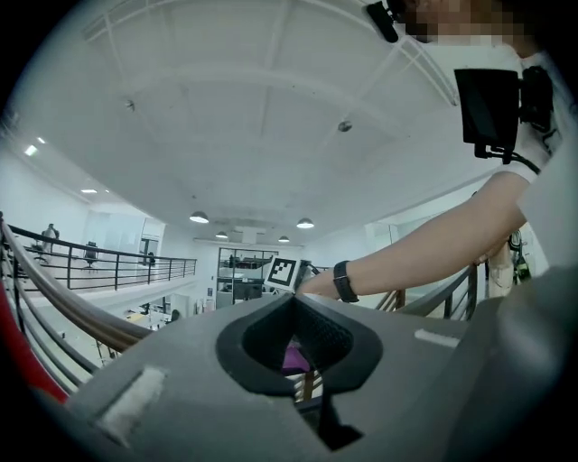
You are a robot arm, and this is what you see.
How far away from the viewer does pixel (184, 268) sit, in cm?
505.1
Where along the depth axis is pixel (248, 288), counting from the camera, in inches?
273.3
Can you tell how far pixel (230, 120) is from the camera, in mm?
2025
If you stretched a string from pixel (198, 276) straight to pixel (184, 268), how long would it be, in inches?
46.8
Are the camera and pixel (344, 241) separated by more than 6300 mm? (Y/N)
N
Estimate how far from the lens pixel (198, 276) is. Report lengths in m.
6.015
